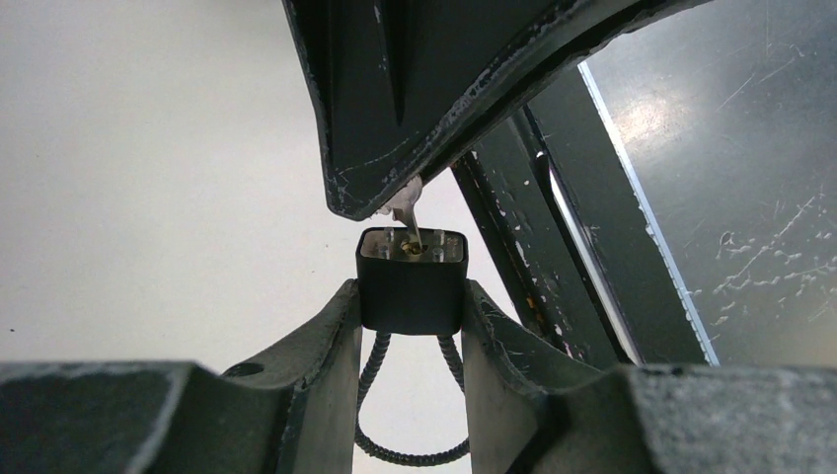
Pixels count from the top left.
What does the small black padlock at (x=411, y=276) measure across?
3.3 cm
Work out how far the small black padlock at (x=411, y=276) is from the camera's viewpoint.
12.6 cm
